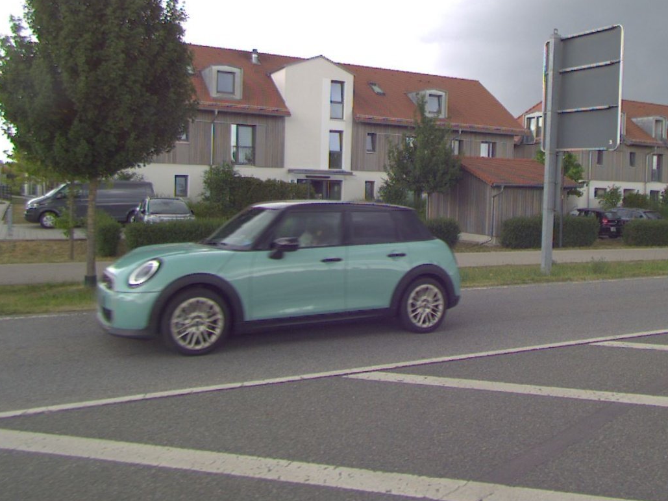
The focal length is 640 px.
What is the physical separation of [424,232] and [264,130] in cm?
2968

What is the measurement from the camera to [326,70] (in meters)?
37.5

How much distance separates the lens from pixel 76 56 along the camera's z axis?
35.3ft

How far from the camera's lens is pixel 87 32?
11.1 m

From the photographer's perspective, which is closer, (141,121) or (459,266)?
(459,266)

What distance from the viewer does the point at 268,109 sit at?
3543 cm

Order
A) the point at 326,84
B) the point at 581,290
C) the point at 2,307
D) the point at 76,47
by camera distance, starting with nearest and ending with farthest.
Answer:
the point at 2,307
the point at 581,290
the point at 76,47
the point at 326,84

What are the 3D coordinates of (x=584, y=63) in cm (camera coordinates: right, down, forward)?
(619, -442, 1510)

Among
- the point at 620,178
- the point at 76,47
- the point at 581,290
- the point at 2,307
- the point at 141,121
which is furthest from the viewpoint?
the point at 620,178

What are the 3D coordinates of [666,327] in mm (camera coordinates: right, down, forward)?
(3921, 877, 7356)

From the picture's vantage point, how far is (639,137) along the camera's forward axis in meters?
48.9

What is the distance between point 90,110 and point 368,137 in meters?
29.1

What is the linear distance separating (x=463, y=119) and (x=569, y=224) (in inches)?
688

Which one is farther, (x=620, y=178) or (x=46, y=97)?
(x=620, y=178)

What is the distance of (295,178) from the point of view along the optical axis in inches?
1363

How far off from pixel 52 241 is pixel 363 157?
20.5 metres

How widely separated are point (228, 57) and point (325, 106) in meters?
6.70

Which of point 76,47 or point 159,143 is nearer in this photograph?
point 76,47

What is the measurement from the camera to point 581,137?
15.2 m

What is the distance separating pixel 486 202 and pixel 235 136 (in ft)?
51.7

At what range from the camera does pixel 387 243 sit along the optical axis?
279 inches

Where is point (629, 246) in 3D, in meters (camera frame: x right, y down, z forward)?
(11.58, -0.12, 24.34)

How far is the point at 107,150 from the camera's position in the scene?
12.4 metres
